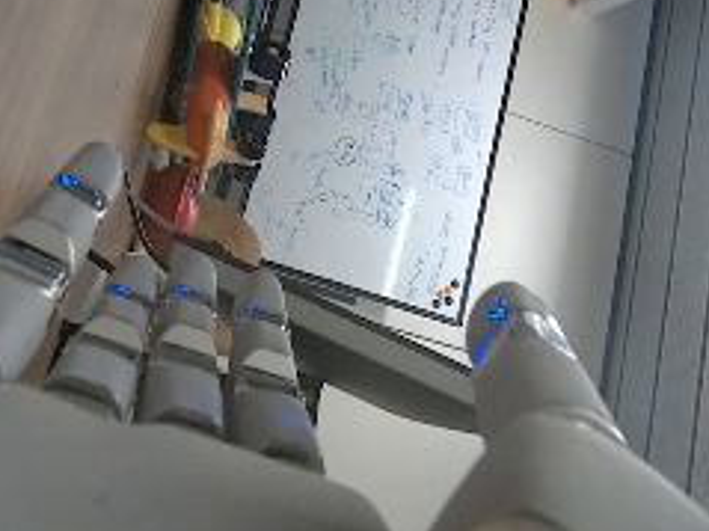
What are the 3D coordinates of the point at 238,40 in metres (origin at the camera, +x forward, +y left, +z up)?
(0.932, 0.168, 0.298)

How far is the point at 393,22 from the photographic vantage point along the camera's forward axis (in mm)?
2186

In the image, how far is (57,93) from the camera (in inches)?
12.40

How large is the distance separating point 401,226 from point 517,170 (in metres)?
0.607

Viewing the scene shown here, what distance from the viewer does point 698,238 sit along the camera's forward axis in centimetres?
216.7

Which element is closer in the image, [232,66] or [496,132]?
[232,66]

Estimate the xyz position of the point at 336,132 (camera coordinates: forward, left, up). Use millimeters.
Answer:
(2109, 63, 396)

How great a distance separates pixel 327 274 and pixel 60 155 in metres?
1.726

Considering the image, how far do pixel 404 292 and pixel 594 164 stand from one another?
96.5cm

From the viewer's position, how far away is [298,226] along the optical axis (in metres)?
2.053

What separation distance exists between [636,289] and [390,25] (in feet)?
4.000

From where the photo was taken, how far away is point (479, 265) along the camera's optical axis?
95.00 inches

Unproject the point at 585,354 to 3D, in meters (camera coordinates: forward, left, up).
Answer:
(2.469, -0.841, -0.303)

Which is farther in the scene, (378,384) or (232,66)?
(232,66)

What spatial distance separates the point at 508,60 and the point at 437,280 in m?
0.742

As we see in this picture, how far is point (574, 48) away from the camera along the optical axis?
2.585m

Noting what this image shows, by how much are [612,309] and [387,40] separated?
1.241 meters

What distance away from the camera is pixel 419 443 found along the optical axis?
7.474ft

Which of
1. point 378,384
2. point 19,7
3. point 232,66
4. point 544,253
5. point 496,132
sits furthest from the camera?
point 544,253

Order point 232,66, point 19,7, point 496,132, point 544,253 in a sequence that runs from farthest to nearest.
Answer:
point 544,253, point 496,132, point 232,66, point 19,7

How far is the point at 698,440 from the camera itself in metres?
1.971

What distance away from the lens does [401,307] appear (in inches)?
83.31
